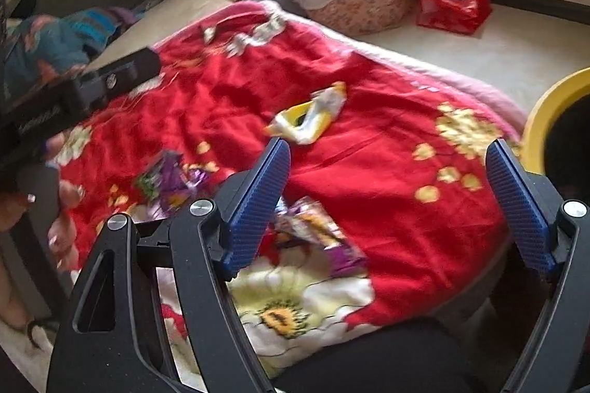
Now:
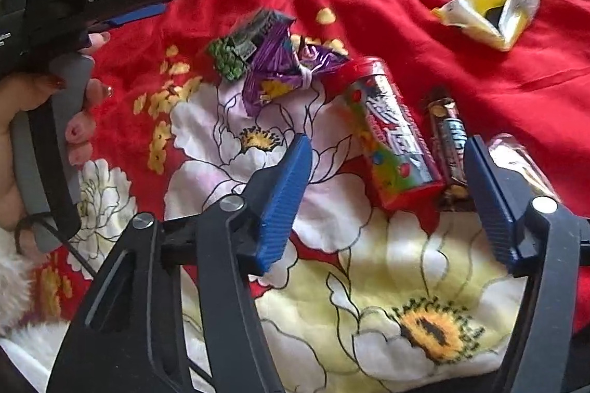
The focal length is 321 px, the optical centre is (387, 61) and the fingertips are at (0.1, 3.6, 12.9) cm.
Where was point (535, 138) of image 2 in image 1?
[324, 196]
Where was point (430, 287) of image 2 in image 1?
[275, 294]
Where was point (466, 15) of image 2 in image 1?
[281, 127]
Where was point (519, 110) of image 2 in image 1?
[315, 181]
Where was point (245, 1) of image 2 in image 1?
[153, 146]
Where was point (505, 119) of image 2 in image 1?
[304, 189]
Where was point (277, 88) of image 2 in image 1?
[178, 199]
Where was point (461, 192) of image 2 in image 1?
[285, 237]
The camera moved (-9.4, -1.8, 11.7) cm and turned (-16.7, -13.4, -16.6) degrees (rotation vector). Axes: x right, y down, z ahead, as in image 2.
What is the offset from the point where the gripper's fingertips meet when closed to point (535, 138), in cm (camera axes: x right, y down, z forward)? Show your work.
In image 1: (324, 196)
Lens distortion: too large to triangulate
Depth by eye ≈ 16.3 cm
Right of the camera ≈ 8.3 cm
Down from the camera ≈ 4.3 cm
From the fingertips = (right, down, depth) − fingertips = (8.3, 4.3, 16.3) − (0.1, 3.6, 12.9) = (8.2, 0.7, 3.4) cm
Would closing now pinch that exact spot? no
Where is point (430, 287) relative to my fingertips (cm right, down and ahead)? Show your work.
In image 1: (275, 294)
Lens distortion: too large to triangulate
Depth by eye ≈ 12.3 cm
Right of the camera ≈ 2.0 cm
Down from the camera ≈ 10.7 cm
From the fingertips = (right, down, depth) − fingertips = (2.0, 10.7, 12.3) − (0.1, 3.6, 12.9) = (1.9, 7.1, -0.6) cm
Would closing now pinch that exact spot? no
